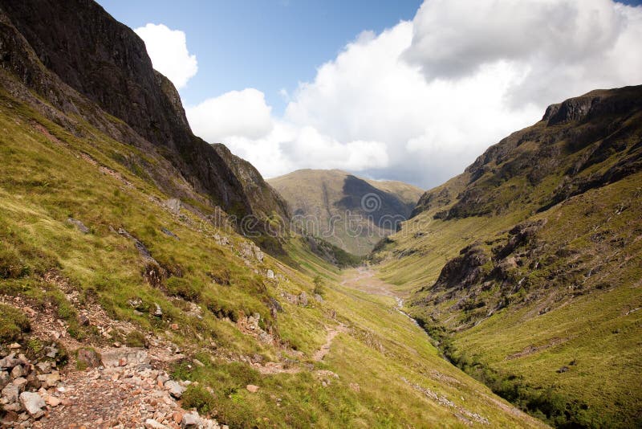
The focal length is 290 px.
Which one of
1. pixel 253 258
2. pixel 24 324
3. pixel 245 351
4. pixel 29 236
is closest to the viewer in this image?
pixel 24 324

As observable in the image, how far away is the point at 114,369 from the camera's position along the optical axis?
13508 mm

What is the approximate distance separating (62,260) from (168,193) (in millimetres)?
65004

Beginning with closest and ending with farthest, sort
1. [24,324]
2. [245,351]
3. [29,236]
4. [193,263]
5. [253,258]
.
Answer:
[24,324] → [29,236] → [245,351] → [193,263] → [253,258]

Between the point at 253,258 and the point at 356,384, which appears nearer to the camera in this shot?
the point at 356,384

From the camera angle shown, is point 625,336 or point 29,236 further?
point 625,336

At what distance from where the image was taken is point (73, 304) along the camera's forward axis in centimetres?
1522

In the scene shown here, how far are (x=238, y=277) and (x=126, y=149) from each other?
6002 cm

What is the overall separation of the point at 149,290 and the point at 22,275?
23.4 feet

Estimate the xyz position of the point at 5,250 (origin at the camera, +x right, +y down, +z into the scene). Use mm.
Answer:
(-16030, 1813, 14570)

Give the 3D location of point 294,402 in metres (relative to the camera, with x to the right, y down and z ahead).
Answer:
(-1.78, 12.81, 19.62)

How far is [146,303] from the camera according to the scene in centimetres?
1928

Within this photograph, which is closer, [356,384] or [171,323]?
[171,323]

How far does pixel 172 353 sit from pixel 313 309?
133 feet

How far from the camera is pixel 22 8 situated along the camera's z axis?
252ft

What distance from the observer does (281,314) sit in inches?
1451

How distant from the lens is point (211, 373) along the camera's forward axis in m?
16.7

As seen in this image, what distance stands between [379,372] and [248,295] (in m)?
21.4

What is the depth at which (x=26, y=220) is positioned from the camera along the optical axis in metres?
18.2

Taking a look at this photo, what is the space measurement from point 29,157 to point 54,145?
14961mm

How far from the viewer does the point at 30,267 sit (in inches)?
596

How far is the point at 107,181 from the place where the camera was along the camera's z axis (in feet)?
131

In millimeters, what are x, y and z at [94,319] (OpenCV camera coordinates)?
(-12273, 5670, 15539)
